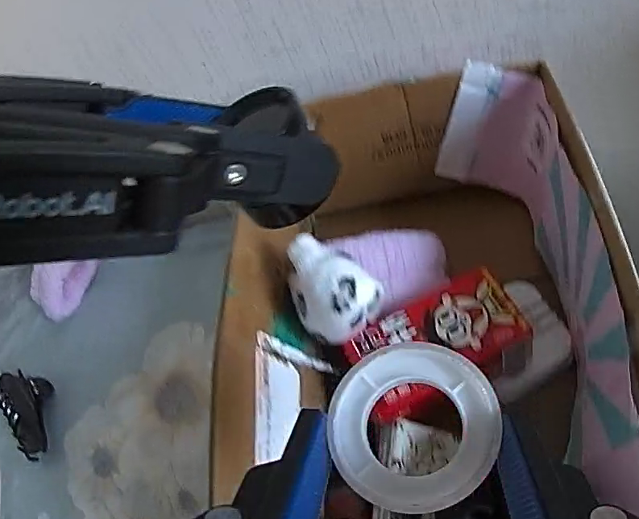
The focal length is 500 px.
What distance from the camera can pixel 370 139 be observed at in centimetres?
29.0

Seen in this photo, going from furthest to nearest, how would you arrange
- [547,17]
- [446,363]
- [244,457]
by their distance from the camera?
[547,17] → [244,457] → [446,363]

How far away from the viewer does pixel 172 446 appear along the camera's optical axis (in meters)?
0.293

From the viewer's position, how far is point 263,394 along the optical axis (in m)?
0.203

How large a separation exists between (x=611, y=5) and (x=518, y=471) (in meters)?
0.275

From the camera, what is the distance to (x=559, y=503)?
71 mm

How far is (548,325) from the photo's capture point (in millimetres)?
244

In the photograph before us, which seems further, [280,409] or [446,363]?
[280,409]

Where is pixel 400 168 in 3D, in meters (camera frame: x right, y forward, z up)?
(0.050, 0.304, 0.058)

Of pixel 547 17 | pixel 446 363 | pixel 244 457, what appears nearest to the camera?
pixel 446 363

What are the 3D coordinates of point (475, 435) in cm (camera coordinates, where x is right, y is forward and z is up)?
(3.8, 11.2, -4.3)

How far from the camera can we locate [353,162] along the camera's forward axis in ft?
0.989

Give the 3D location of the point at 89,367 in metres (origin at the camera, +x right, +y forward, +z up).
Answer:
(-0.185, 0.354, -0.080)

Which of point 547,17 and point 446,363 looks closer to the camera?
point 446,363

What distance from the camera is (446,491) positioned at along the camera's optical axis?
0.110 meters

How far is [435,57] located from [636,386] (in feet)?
0.719

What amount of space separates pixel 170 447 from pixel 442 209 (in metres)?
0.236

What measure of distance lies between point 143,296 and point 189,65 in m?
0.178

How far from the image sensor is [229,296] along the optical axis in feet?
0.683

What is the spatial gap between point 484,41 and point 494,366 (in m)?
0.190

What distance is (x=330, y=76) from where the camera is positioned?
0.977 feet

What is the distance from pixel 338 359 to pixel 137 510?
169 millimetres

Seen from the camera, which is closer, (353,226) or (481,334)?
(481,334)
